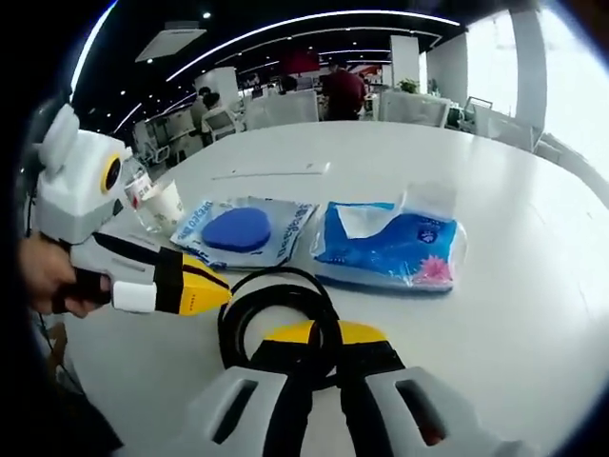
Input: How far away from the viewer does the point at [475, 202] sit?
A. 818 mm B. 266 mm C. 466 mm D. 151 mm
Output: B
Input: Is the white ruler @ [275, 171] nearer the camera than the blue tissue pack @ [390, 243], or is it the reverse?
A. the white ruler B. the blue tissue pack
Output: B
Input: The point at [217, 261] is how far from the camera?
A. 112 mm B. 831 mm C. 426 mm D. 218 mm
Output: D
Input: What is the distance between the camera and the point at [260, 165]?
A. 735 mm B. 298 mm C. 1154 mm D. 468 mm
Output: D
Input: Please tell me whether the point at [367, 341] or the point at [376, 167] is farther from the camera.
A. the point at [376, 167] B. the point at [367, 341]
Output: A
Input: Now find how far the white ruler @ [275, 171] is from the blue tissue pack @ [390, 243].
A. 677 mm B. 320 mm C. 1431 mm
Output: B
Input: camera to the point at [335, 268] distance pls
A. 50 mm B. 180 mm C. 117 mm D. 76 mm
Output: B
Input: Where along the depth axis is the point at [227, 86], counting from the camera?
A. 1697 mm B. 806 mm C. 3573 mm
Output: C
